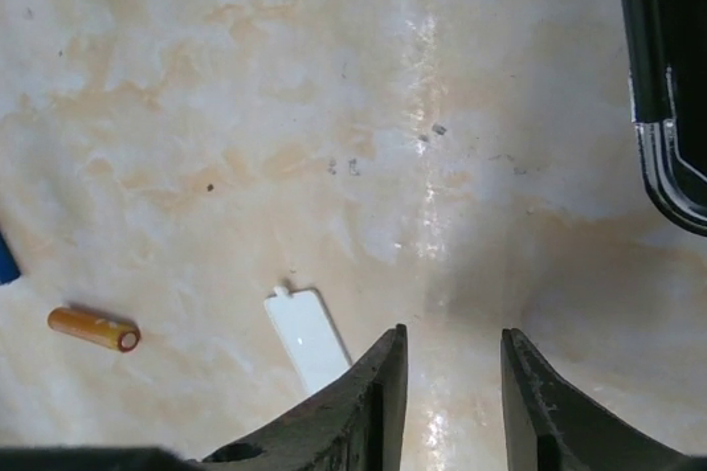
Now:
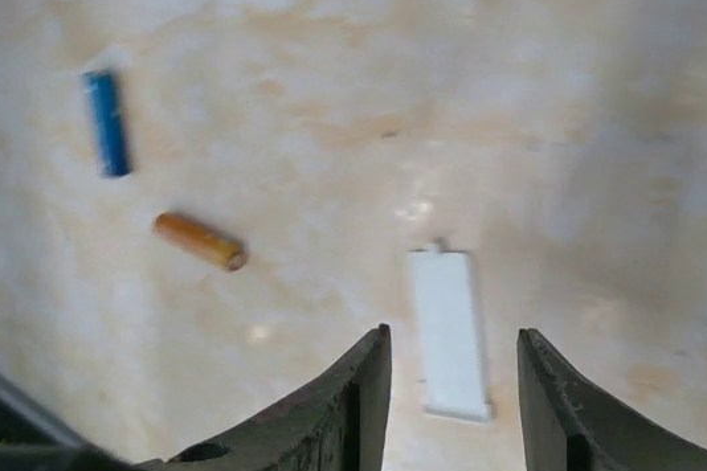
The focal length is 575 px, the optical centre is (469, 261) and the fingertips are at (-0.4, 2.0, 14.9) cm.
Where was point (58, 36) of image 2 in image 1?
out of view
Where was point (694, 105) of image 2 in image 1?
[452, 92]
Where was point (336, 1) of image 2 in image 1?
[121, 69]
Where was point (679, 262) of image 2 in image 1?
[498, 255]
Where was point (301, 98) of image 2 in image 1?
[127, 171]
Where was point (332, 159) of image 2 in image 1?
[173, 223]
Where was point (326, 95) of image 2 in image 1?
[146, 163]
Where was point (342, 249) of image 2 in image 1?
[212, 309]
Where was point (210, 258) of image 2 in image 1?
[103, 343]
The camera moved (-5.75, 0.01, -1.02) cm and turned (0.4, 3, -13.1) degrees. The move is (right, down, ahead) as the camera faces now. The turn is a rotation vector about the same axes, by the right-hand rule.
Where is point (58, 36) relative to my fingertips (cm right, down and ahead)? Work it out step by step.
In image 1: out of view, so can't triangulate
Depth by eye ≈ 24.2 cm
Right of the camera ≈ -17.6 cm
Down from the camera ≈ -9.7 cm
Offset = (right, down, depth) − fingertips = (-17.6, -9.7, 24.2) − (-0.4, 2.0, 14.9) = (-17.2, -11.7, 9.3) cm
Is that point where the fingertips would close? no
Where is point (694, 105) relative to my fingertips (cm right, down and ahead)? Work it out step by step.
In image 1: (452, 92)
Lens distortion: small
Corrected for the turn = (452, 92) rotated by (-0.4, -3, 13.1) degrees = (460, 93)
Parallax in x = 460 − 694 = -234 px
Pixels from centre = 460 − 469 = -9 px
Depth = (focal length × move right − pixels from centre × move ahead) ÷ parallax = (575 × (-5.75) − (-9) × (-1.02)) ÷ (-234) = (-3306.25 − 9.18) ÷ (-234) = -3315.43 ÷ (-234) = 14.2 cm
Right of the camera = (x − centre x) × depth ÷ focal length = (694 − 469) × 14.2 ÷ 575 = 5.6 cm
Down from the camera = (y − centre y) × depth ÷ focal length = (105 − 261) × 14.2 ÷ 575 = -3.9 cm
Offset = (right, down, depth) − fingertips = (5.6, -3.9, 14.2) − (-0.4, 2.0, 14.9) = (6.0, -5.9, -0.7) cm
Is that point where the fingertips would close? no
